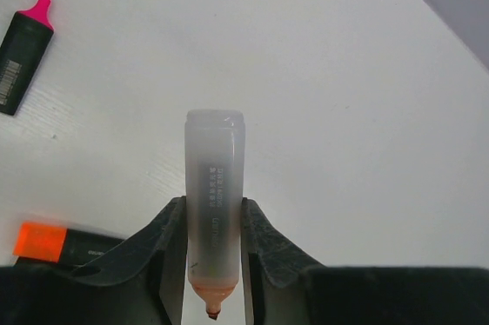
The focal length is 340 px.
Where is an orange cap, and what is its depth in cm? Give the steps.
Location: (39, 242)
Edge pixels: (37, 258), (43, 224)
Size in pixels = √((43 - 37)² + (258 - 224)²) = 35 px
Real size ≈ 2.6 cm
Depth = focal length × real size / size in pixels = 340 × 2.6 / 35 = 25.3 cm
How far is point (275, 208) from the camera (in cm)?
35.9
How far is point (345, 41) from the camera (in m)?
0.39
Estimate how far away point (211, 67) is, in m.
0.32
